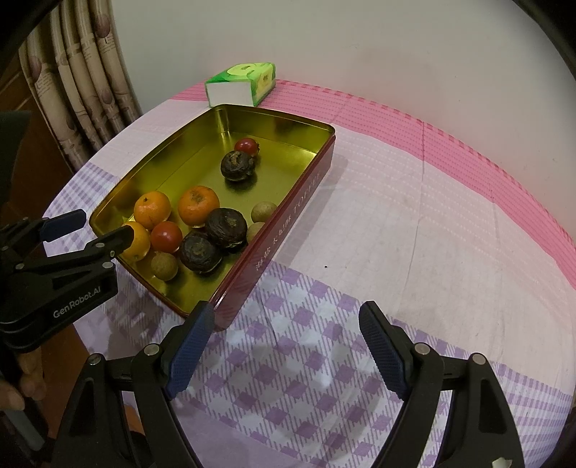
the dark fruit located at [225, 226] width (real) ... 1.4 inches.
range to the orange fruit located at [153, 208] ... 7.4 inches.
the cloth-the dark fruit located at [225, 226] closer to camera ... The dark fruit.
